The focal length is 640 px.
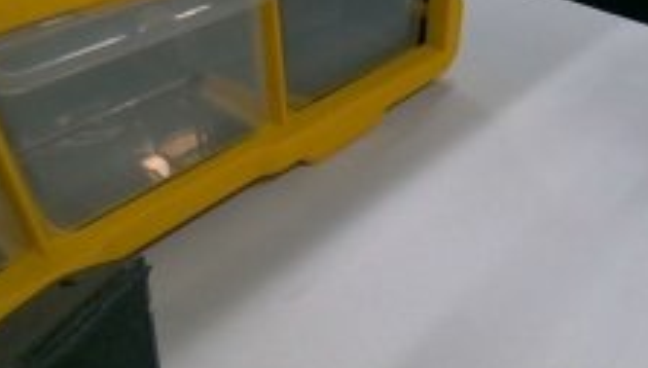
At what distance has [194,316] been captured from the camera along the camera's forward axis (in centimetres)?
25.5

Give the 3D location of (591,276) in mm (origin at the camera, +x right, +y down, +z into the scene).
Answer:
(116, 40, 263)

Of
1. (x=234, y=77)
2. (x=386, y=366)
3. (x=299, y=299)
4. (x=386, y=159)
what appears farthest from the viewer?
(x=386, y=159)

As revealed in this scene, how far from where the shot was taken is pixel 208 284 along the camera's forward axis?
26.9 centimetres

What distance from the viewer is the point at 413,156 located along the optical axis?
0.336 m

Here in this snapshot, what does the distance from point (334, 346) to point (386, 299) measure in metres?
0.032

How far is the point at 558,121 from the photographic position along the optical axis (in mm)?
360

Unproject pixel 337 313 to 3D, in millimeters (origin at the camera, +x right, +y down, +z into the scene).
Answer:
(6, 52, 253)

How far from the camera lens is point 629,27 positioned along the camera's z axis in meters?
0.461

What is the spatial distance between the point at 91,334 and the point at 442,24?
0.330 meters

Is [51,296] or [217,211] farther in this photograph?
[217,211]

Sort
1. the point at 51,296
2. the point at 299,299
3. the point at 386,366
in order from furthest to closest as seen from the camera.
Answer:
the point at 299,299
the point at 386,366
the point at 51,296

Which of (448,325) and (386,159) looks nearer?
(448,325)

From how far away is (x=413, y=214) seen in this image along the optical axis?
29.9 centimetres

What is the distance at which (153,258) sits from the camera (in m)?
0.283

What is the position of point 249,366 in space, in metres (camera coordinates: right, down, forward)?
(-0.027, 0.068, 0.234)

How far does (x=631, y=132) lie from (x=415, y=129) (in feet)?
0.407

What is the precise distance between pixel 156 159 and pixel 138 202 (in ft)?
0.064

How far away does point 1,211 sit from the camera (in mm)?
233

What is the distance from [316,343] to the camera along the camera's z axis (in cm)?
24.2

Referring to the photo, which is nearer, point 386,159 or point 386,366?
point 386,366

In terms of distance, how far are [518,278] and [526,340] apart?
0.109 ft
